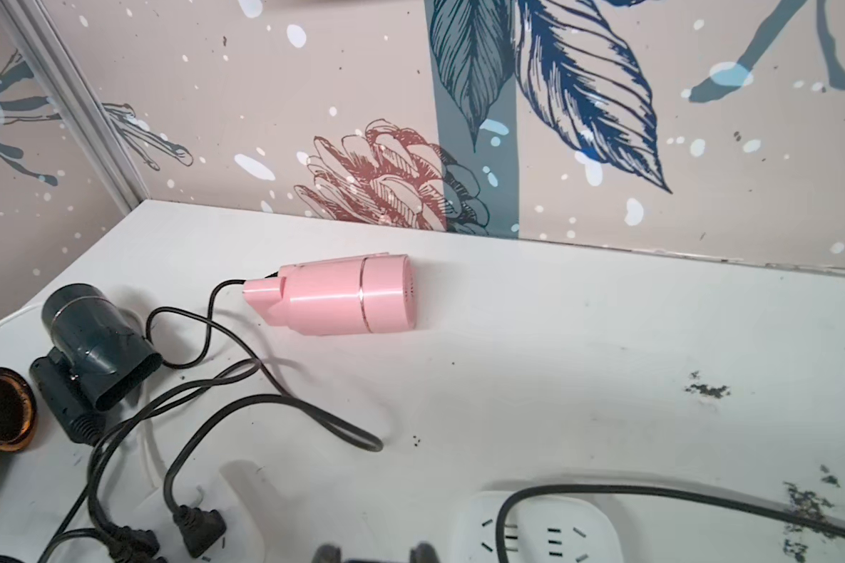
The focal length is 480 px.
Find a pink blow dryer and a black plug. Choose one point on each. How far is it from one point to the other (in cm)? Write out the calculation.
Pink blow dryer: at (338, 296), depth ~ 43.4 cm
Black plug: at (200, 524), depth ~ 31.7 cm
Gap in the image plane ~ 16.3 cm
Depth gap = 43.4 - 31.7 = 11.7 cm
Straight-line distance = sqrt(gap in the image plane**2 + depth gap**2) = sqrt(16.3**2 + 11.7**2) = 20.1 cm
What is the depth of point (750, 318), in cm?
39.5
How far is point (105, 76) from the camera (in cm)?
67.8
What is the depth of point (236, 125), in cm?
63.8
